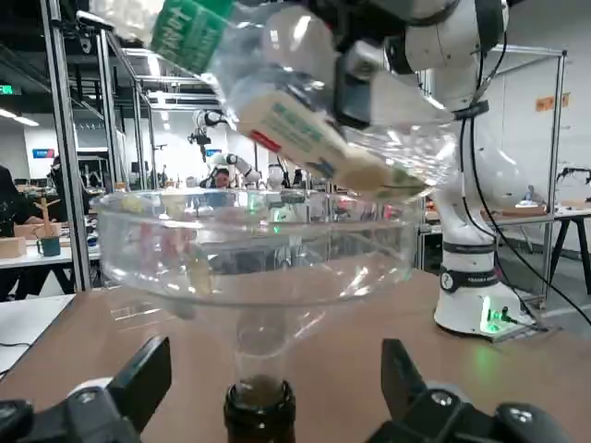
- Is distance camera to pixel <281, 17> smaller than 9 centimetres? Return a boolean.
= False
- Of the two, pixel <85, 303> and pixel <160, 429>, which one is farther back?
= pixel <85, 303>
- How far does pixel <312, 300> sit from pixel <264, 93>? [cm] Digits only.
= 10.4
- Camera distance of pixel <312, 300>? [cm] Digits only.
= 10.1
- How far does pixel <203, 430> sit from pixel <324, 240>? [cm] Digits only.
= 55.8
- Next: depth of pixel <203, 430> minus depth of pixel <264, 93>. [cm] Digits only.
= 38.0
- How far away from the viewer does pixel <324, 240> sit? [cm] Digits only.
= 10.3
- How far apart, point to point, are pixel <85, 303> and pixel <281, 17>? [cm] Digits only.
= 120.8
